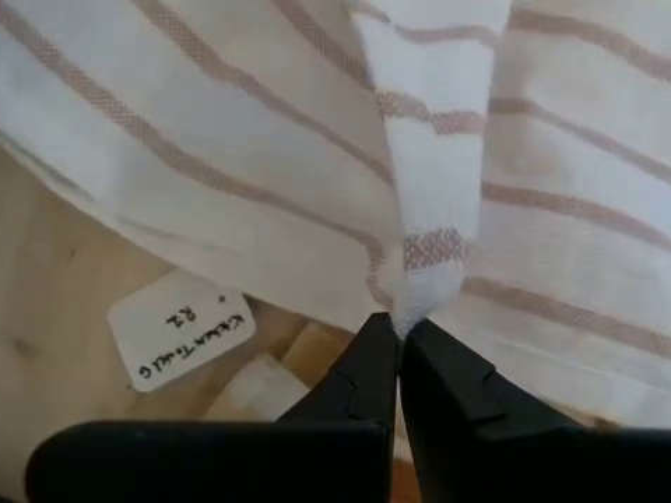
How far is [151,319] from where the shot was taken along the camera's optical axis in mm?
171

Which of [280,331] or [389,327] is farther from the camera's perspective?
[280,331]

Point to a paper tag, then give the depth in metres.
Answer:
[179, 331], 0.171 metres

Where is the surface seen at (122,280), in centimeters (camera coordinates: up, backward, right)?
(-1.1, -17.2, -8.1)

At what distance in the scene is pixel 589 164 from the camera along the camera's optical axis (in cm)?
15.4

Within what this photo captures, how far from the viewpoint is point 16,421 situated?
0.178m

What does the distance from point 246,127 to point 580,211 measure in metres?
0.118

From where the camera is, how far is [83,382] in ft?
0.581

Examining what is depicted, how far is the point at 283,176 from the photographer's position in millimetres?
157

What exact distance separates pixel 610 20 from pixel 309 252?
0.131 metres

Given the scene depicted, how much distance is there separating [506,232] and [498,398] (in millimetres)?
103

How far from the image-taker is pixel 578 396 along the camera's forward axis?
0.159 meters

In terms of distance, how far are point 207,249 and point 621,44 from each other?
162 mm

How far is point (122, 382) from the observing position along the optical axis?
17.7 centimetres

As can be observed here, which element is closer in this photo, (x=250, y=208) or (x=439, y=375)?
(x=439, y=375)

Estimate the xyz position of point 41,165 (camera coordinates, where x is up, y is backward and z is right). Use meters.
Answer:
(0.030, -0.159, -0.103)

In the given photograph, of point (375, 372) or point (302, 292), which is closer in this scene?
point (375, 372)

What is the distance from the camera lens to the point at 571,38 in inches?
6.12
